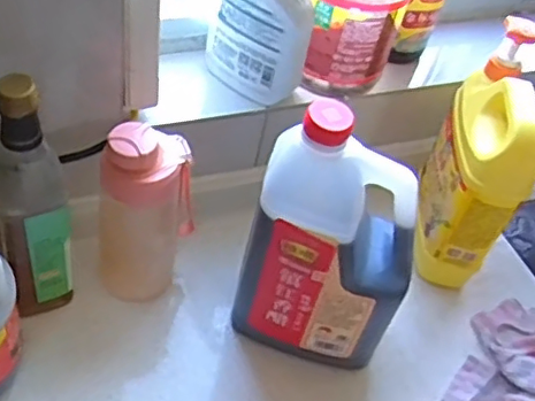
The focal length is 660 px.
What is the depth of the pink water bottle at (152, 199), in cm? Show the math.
Opposite edges: (145, 123), (145, 301)
Physical size ≈ 16.3 cm
Size in pixels = 301 − 123 = 178 px
Distance from the camera = focal length × physical size / size in pixels = 660 × 16.3 / 178 = 60.4 cm
